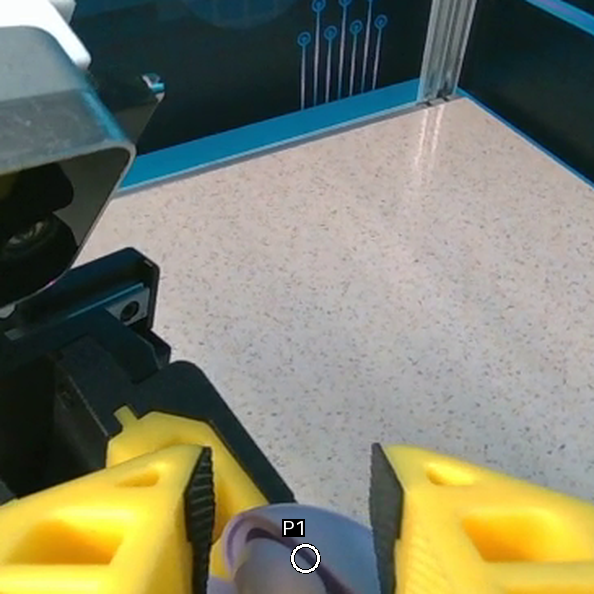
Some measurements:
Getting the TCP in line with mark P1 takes 2 mm right and 15 mm down.
